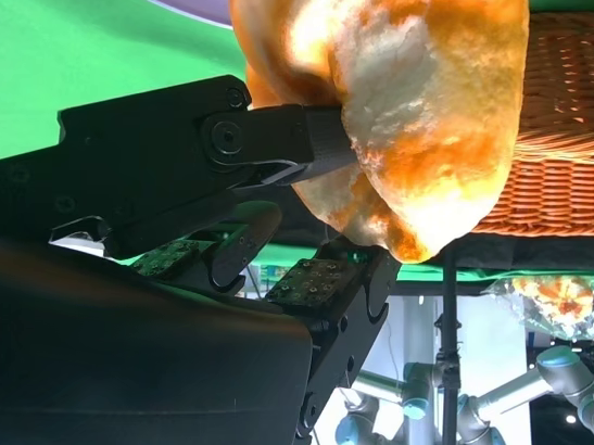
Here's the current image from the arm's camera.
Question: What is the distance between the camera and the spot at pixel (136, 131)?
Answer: Roughly 3.0 inches from the viewpoint.

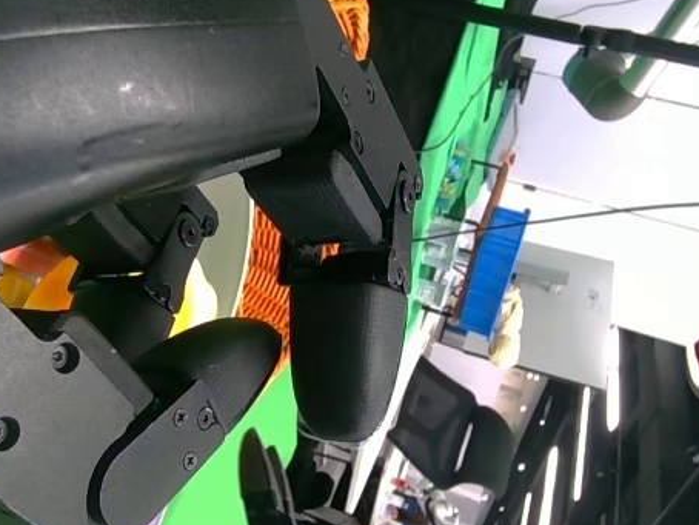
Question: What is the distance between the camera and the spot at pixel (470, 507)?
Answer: Roughly 202.5 inches from the viewpoint.

